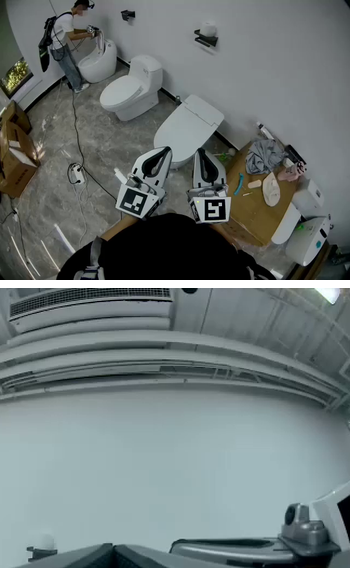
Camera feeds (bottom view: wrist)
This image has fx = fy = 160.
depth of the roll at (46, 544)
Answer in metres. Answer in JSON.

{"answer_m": 0.620}

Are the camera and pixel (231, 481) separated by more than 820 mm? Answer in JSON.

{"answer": true}

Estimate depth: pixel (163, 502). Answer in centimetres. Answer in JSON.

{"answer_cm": 104.0}

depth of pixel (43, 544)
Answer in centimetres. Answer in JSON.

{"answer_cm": 61.0}

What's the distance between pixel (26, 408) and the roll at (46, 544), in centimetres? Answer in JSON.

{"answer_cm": 137.6}

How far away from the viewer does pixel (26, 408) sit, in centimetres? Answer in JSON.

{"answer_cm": 123.3}

